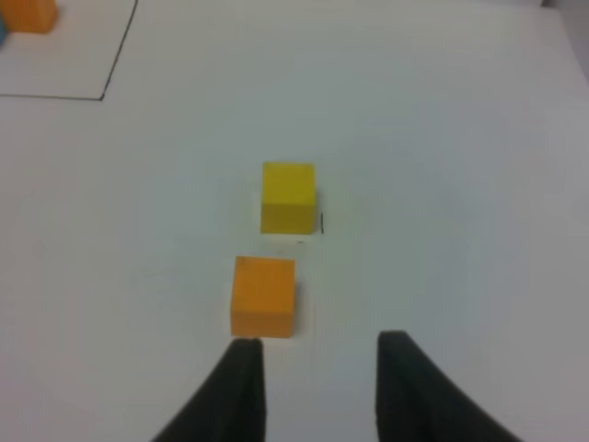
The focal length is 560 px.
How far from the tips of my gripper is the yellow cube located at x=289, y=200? 29.9cm.
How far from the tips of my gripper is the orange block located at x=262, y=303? 24.2cm.
